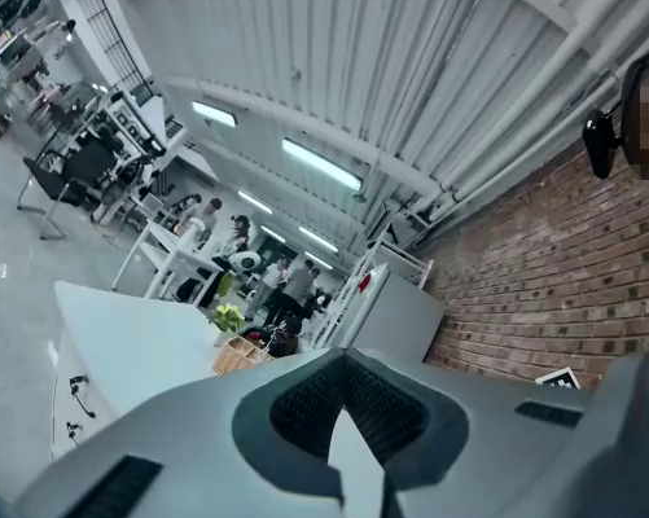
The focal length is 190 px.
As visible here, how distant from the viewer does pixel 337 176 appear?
2387 millimetres

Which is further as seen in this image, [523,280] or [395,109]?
[395,109]

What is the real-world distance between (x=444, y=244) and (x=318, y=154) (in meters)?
1.885

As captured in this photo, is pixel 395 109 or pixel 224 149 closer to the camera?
pixel 395 109

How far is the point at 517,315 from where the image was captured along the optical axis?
2.254 ft

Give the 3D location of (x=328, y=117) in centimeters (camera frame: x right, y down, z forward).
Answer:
(2.1, -175.4, 209.9)

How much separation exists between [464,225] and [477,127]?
96.3 cm

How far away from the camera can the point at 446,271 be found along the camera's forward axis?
164.6 cm

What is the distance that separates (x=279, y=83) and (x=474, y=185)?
2540mm

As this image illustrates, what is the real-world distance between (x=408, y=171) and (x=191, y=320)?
2.371 metres

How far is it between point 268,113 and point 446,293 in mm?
3011

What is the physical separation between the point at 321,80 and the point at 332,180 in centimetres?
173.1

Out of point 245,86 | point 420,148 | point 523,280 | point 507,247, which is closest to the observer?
point 523,280

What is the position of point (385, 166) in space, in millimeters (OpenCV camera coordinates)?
(698, -1083, 2077)

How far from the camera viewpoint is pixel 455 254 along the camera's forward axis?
1625mm

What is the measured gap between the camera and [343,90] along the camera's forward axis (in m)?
1.642

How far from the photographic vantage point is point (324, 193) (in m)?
3.856

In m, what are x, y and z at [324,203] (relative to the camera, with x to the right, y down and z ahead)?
(-0.008, -1.185, 4.115)

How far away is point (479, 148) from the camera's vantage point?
1.043 m

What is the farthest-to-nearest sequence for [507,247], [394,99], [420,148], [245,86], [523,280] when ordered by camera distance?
[245,86] → [420,148] → [394,99] → [507,247] → [523,280]

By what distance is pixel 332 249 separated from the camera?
487.9cm

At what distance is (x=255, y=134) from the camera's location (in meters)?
3.188

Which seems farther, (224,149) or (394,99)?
(224,149)
